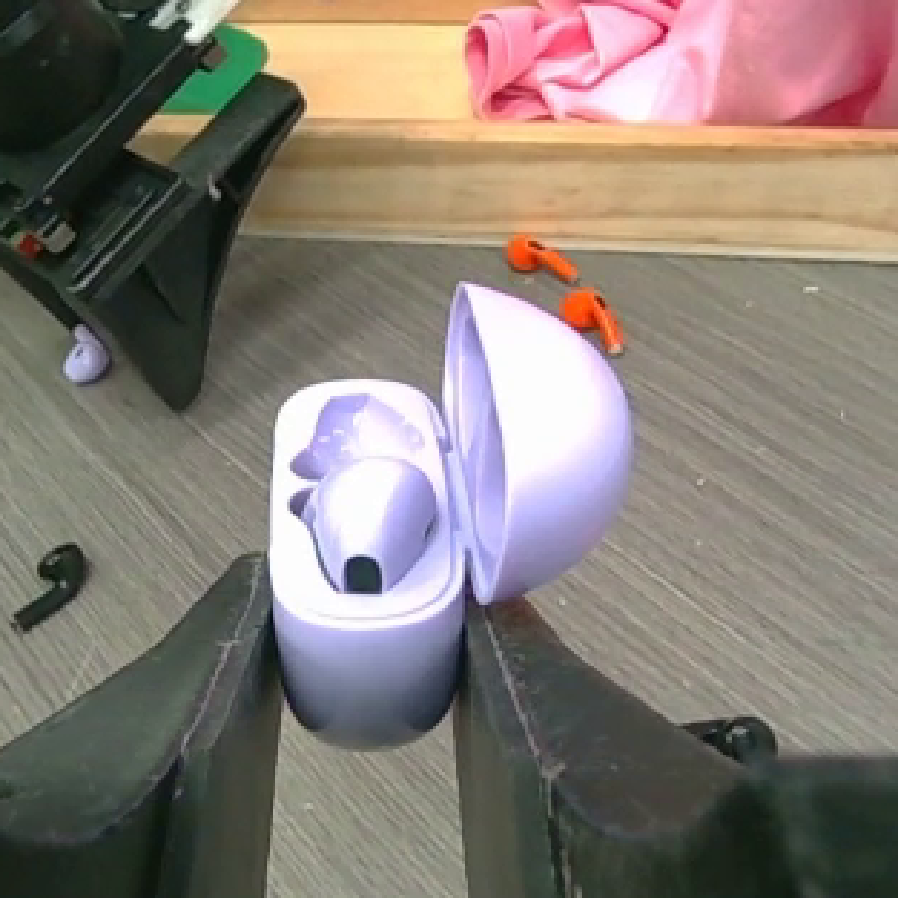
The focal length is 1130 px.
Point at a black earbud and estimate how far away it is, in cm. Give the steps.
Pixel: (50, 586)
Endpoints: (35, 626), (76, 544)
Span in the image = sqrt((76 - 35)**2 + (626 - 544)**2) = 92 px
Actual span ~ 2.9 cm
Depth = focal length * actual span / span in the image = 1130 * 2.9 / 92 = 35.6 cm
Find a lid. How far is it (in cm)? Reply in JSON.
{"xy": [549, 437], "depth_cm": 10.9}
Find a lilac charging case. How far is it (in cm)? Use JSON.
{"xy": [371, 672], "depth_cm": 11.2}
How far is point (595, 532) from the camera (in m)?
0.112
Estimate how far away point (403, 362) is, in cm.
43.2
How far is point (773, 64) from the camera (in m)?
0.432
